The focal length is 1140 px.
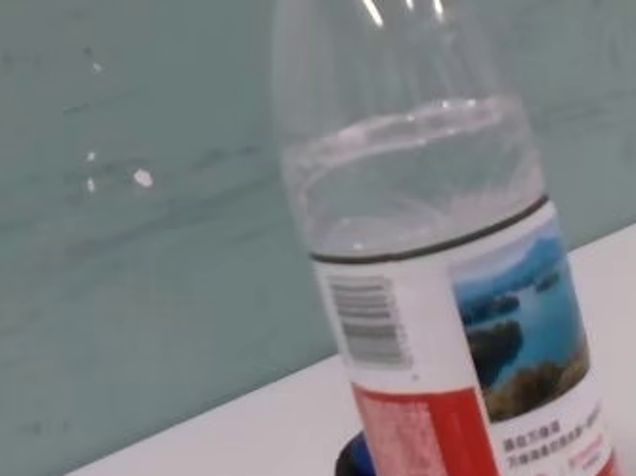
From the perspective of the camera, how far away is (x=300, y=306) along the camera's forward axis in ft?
1.992

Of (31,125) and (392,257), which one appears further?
(31,125)

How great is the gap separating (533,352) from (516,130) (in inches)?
2.15

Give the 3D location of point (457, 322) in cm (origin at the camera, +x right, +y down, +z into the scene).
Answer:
(3.4, 2.0, 28.2)

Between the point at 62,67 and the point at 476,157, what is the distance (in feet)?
1.011

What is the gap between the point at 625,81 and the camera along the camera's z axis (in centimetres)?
69.2

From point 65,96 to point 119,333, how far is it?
119 millimetres

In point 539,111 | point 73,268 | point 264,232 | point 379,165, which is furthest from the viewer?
point 539,111

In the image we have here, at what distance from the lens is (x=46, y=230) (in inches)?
21.25

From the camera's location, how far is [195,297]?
1.898 feet

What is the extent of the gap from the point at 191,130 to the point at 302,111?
287 mm

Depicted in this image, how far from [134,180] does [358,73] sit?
29.5 centimetres

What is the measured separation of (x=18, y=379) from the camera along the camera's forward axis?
0.540 metres

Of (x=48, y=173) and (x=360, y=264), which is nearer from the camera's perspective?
(x=360, y=264)

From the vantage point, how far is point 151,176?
0.562 m

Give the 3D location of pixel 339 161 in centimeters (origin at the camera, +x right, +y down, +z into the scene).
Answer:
(0.5, -1.9, 28.3)

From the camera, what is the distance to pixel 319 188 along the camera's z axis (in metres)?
0.287

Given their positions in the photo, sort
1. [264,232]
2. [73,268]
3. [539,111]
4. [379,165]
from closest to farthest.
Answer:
[379,165] < [73,268] < [264,232] < [539,111]

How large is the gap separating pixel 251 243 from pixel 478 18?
7.11 inches

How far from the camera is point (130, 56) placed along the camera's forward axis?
0.551 meters

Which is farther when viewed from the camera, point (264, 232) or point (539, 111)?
point (539, 111)

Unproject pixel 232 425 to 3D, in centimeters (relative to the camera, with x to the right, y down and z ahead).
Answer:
(-4.2, 9.1, 55.7)

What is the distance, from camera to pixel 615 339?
541mm
